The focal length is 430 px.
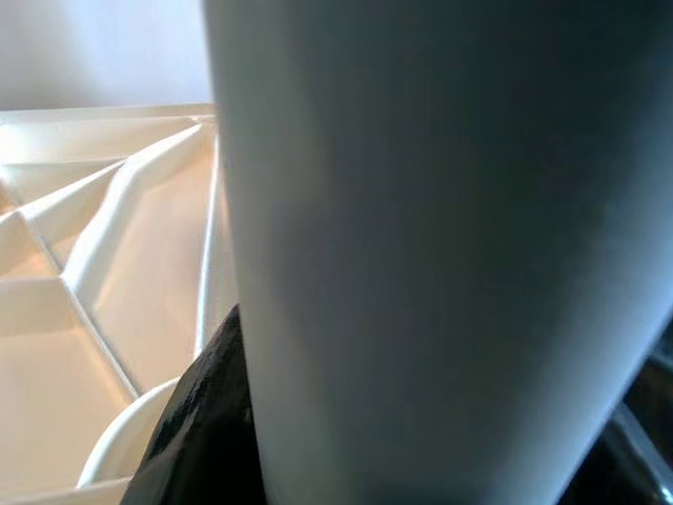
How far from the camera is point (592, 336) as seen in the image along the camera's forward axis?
0.172 feet

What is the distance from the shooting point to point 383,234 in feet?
0.150

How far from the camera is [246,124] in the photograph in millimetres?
50

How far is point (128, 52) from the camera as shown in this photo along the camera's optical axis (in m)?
0.409

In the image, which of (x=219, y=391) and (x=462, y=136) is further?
(x=219, y=391)

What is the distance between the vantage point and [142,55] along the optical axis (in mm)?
412

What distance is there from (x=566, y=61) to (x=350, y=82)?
0.064 feet

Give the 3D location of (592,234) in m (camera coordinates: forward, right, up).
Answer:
(0.045, 0.027, 0.001)

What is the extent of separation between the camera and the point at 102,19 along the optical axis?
394mm

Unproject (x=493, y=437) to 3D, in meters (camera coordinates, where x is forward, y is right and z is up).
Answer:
(0.056, 0.021, -0.026)

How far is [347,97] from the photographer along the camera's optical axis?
0.041 meters

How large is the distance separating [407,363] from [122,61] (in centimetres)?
46.4

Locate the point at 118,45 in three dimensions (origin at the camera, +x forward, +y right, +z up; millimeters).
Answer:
(405, -211, 194)

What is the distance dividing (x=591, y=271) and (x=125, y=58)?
0.471m

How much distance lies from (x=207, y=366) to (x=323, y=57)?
5.1cm

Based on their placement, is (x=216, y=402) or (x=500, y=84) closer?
(x=500, y=84)

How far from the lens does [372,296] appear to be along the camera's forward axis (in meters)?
0.049

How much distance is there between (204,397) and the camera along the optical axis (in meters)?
0.064
